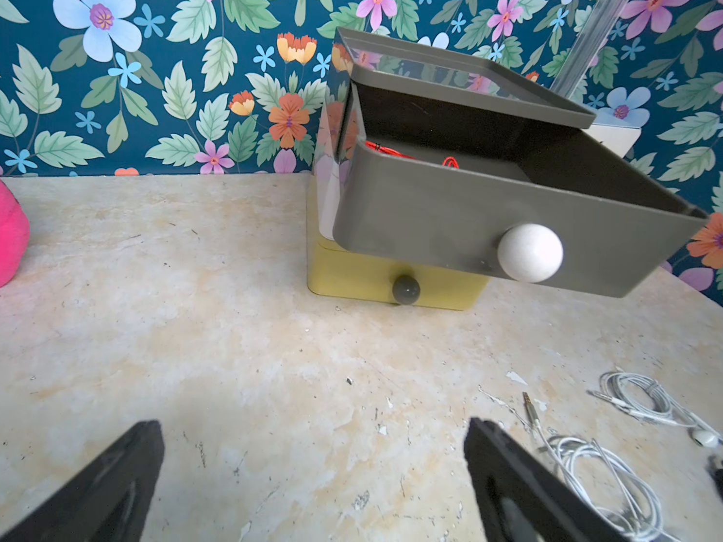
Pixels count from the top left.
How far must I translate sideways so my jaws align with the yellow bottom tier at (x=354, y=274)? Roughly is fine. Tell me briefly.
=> Roughly 4 centimetres right for the yellow bottom tier at (x=354, y=274).
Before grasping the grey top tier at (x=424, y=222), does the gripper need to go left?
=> No
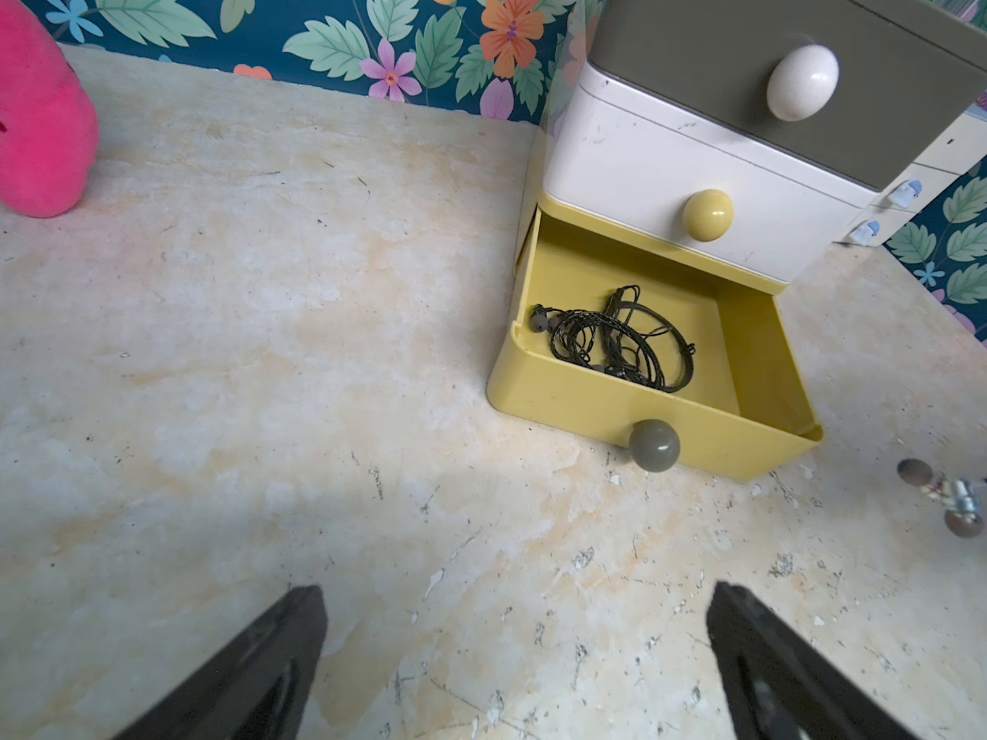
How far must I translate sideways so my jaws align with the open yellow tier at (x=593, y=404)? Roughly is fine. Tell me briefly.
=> Roughly 4 centimetres right for the open yellow tier at (x=593, y=404).
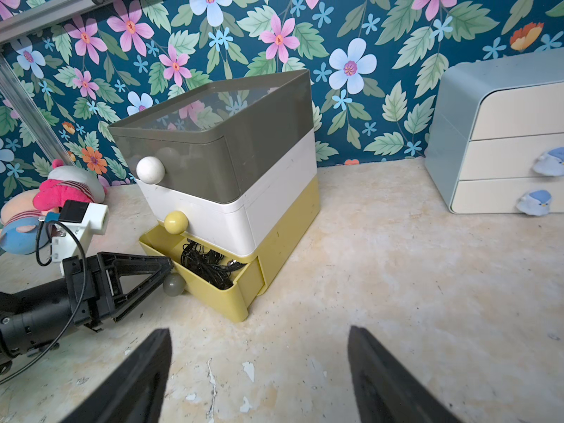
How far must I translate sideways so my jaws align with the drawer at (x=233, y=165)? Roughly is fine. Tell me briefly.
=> Roughly 2 centimetres left for the drawer at (x=233, y=165).
